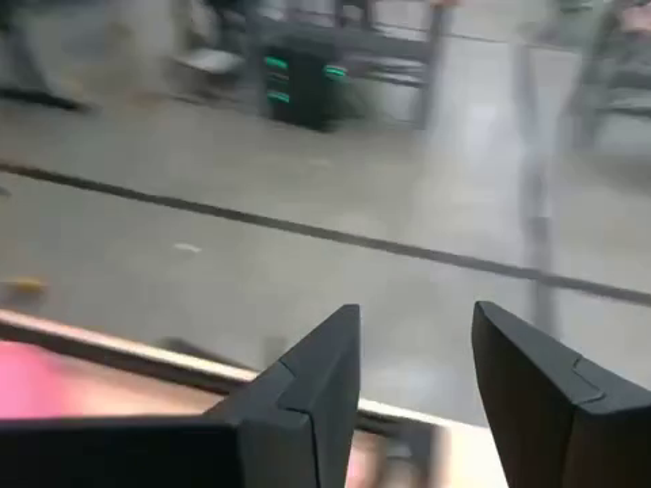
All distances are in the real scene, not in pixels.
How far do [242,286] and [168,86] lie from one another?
7.213ft

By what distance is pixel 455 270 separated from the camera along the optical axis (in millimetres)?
2003

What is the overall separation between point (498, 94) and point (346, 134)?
1.551 m

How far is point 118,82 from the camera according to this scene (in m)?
3.435

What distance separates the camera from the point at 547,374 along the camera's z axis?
0.064 m

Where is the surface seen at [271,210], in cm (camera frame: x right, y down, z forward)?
(-26.6, -17.1, 231.6)

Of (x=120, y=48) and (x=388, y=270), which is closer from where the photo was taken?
(x=388, y=270)

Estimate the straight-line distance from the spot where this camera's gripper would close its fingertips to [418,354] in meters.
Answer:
1.620

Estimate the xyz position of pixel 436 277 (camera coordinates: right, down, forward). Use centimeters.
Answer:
(50.7, 15.1, 196.8)

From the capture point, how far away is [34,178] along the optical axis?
8.172ft

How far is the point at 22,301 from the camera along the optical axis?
72.66 inches

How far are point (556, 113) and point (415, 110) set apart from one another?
122.4cm

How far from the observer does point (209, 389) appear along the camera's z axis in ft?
1.939

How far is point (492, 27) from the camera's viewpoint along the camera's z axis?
15.967 ft

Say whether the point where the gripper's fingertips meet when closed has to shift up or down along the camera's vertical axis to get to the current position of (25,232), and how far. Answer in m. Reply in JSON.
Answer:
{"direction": "up", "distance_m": 0.072}

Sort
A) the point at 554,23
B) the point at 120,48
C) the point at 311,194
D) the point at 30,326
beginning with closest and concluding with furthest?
the point at 30,326, the point at 311,194, the point at 120,48, the point at 554,23

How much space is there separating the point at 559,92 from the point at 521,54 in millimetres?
900

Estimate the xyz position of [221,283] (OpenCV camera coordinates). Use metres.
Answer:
(-0.429, 0.168, 1.915)

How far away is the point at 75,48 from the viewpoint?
384.2 cm

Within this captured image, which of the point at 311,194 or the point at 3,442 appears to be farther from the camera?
the point at 311,194

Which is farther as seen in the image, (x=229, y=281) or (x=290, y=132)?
(x=290, y=132)

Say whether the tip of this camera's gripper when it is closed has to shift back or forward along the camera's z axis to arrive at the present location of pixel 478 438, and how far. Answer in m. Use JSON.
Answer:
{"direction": "forward", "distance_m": 0.423}

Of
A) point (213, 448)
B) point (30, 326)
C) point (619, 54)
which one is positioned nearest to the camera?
point (213, 448)

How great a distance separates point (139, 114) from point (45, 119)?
0.544 metres

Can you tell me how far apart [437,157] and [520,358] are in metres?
2.860

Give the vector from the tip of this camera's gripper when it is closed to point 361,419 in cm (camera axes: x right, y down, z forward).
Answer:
(2.5, 20.4, 44.9)

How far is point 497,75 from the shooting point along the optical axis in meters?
3.893
